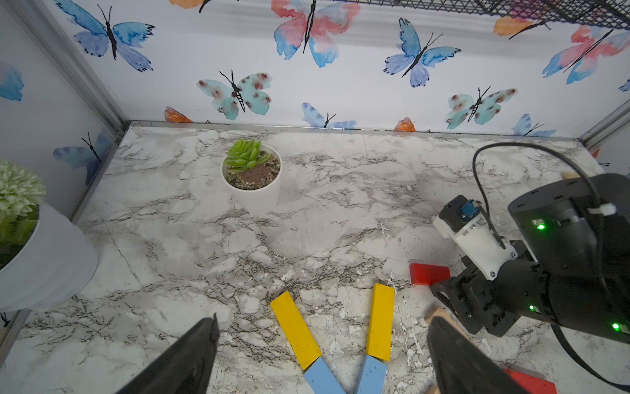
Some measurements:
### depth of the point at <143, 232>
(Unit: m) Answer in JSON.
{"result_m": 0.358}

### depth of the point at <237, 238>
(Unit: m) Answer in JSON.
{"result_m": 0.369}

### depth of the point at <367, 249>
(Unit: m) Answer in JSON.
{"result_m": 0.381}

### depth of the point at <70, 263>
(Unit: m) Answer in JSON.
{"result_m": 0.279}

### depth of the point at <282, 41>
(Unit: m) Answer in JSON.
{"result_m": 0.398}

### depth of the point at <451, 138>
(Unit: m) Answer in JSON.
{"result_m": 0.544}

